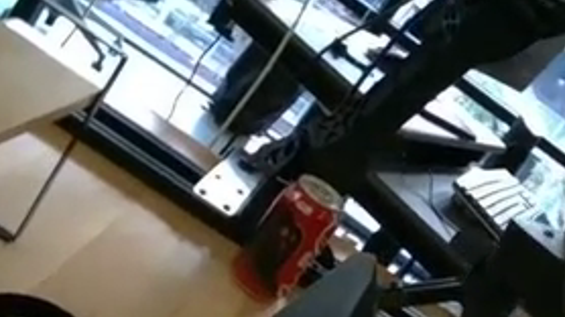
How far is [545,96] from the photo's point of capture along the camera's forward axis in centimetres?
342.8

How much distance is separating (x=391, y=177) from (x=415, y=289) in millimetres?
319

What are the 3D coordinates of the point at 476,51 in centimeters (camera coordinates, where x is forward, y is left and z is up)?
(58.2, -17.8, 9.8)

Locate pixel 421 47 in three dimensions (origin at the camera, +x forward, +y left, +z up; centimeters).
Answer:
(61.6, -13.3, 10.6)

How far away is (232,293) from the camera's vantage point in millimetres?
655

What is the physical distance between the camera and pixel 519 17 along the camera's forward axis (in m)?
0.546

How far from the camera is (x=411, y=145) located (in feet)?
3.649

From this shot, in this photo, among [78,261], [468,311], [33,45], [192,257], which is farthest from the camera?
[192,257]

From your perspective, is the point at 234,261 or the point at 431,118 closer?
the point at 234,261

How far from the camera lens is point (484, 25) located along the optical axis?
56.0 centimetres

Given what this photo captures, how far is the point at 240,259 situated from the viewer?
0.676 meters

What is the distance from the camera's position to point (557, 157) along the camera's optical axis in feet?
11.463

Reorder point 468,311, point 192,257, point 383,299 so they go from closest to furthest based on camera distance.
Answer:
point 468,311 → point 192,257 → point 383,299

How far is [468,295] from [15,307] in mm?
252

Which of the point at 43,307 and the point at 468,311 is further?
the point at 468,311

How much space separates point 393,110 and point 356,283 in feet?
1.865

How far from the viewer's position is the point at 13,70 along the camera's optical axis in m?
0.455

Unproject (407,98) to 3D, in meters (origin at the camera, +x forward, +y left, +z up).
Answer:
(0.637, -0.124, 0.059)

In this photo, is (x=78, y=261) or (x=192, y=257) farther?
(x=192, y=257)

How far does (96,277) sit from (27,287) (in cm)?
6.1

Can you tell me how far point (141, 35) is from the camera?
11.028 feet

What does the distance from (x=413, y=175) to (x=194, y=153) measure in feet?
1.357

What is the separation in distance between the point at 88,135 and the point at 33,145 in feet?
0.215
